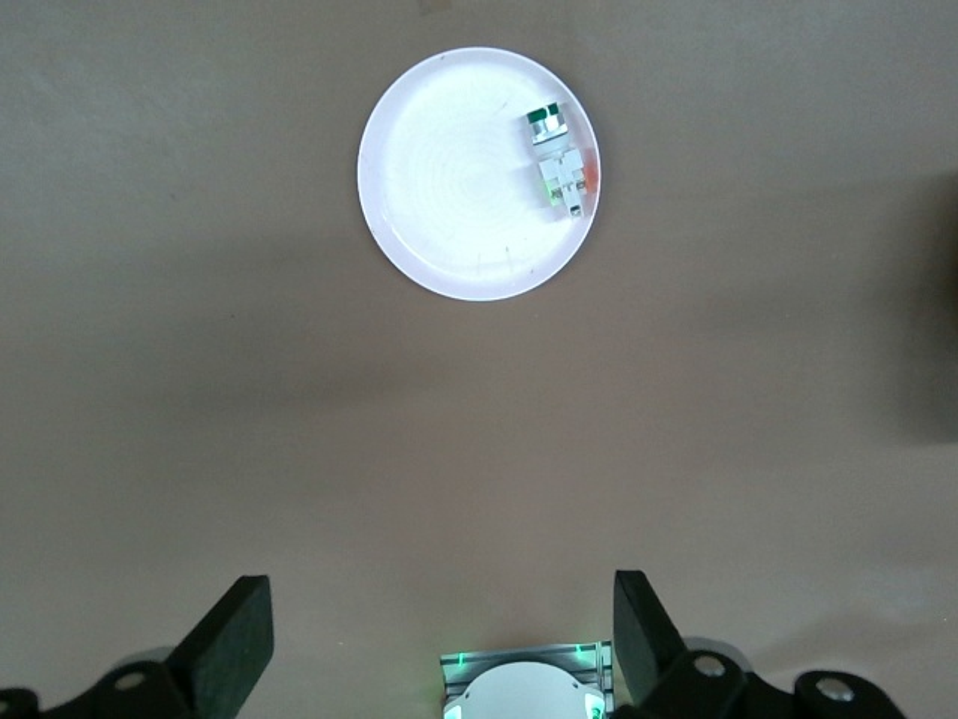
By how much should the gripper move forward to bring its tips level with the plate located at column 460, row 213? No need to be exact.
around 12 inches

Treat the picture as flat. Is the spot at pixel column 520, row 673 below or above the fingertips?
below

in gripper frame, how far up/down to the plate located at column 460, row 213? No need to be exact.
6 inches up

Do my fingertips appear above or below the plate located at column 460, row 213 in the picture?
below

